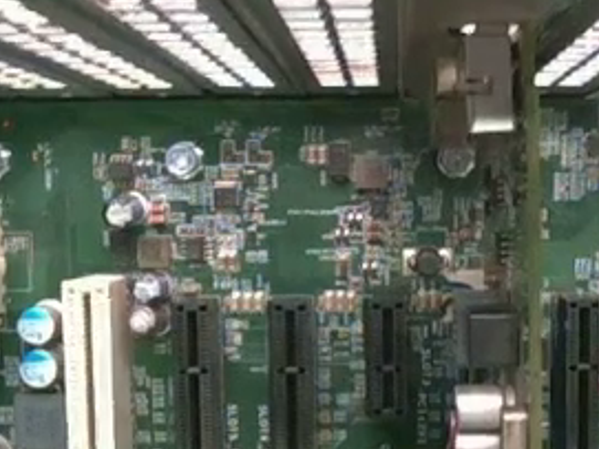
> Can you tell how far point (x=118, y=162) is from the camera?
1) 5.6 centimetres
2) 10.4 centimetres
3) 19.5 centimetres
3
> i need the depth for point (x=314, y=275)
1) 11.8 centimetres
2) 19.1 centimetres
2
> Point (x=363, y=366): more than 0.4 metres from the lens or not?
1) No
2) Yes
1
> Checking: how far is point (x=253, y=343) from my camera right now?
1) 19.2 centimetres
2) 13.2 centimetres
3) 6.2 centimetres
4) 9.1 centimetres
1
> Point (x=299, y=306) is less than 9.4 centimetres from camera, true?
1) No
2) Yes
1
